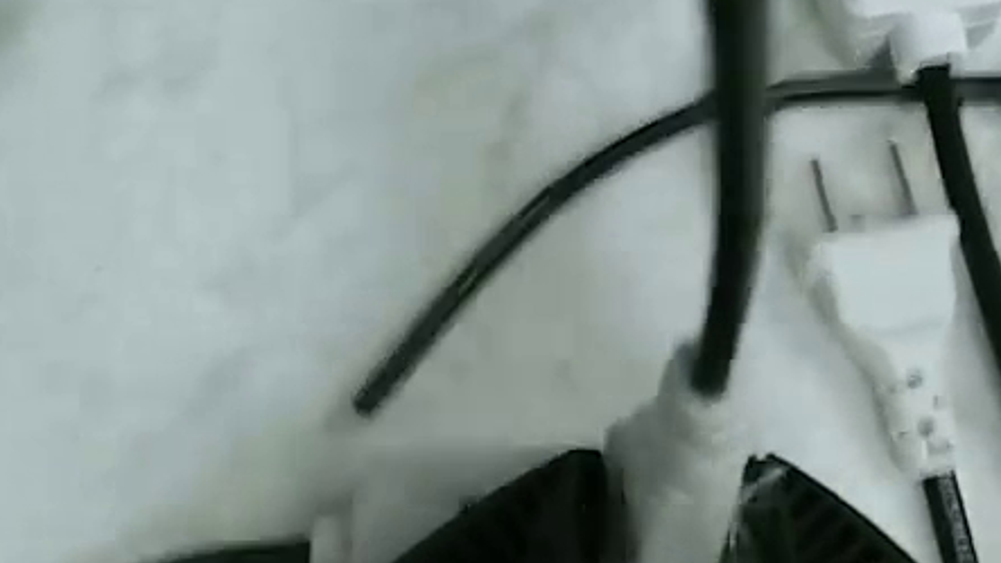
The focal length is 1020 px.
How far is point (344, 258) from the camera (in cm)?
15.2
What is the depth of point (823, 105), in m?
0.15
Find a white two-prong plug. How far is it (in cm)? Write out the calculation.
Position in the image: (880, 281)
Edges: (822, 310), (951, 312)
Apparent span = sqrt((951 - 822)**2 + (312 - 310)**2) = 129 px
True span ~ 1.8 cm
Depth = focal length * true span / apparent span = 1020 * 1.8 / 129 = 14.2 cm
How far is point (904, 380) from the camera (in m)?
0.14
